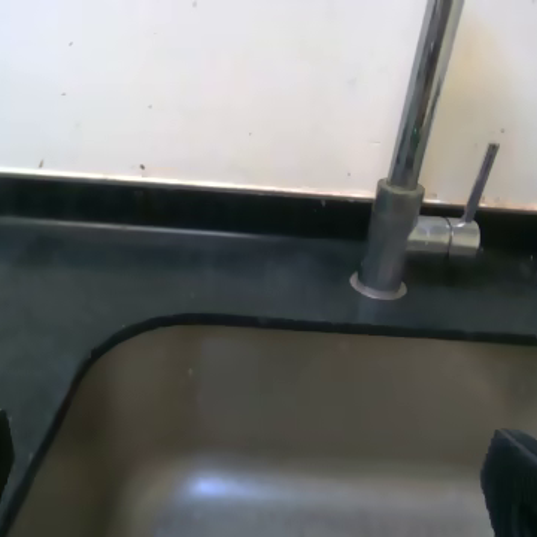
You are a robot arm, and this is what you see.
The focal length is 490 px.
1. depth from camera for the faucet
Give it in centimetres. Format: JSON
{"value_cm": 38.8}
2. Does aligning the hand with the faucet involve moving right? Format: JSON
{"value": true}
